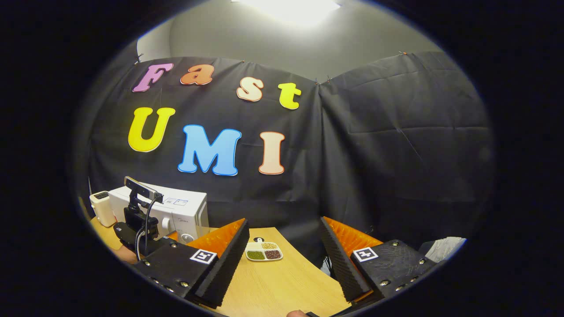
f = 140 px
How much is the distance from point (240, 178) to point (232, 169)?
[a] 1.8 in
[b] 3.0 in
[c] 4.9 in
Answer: b
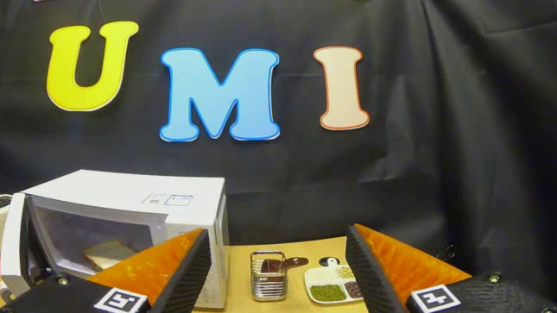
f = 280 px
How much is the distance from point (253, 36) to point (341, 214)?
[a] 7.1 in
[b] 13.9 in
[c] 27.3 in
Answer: c
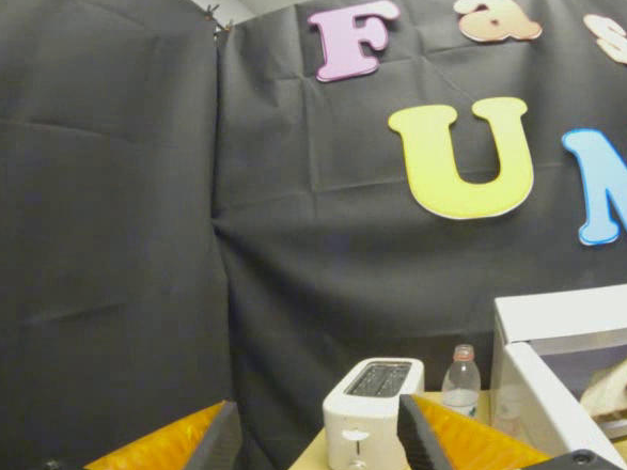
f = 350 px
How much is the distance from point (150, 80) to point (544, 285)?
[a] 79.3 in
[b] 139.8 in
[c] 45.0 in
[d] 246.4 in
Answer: c
